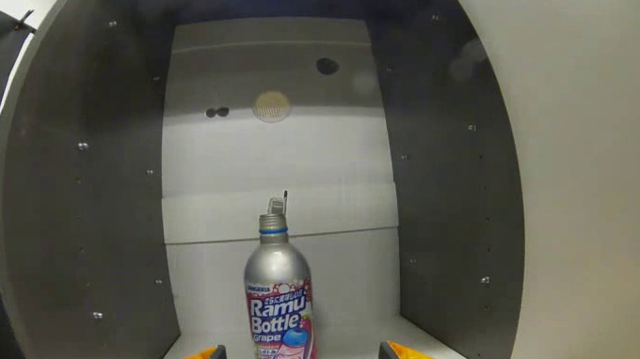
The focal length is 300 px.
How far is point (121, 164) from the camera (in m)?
0.27
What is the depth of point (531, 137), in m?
0.16
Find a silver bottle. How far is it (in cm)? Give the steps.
Position in the image: (281, 306)
Endpoints: (246, 297), (311, 289)
Size in the image = sqrt((311 - 246)**2 + (297 - 289)**2) = 65 px
Real size ~ 5.4 cm
Distance = focal length * real size / size in the image = 300 * 5.4 / 65 = 24.9 cm
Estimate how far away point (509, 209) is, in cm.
19.3
